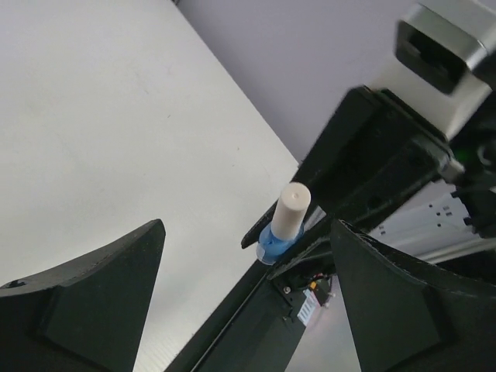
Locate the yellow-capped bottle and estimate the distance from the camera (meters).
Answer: no yellow-capped bottle visible
Quick one: fingertip distance to the bottle in meters? Round it. Digits only.
Answer: 0.02
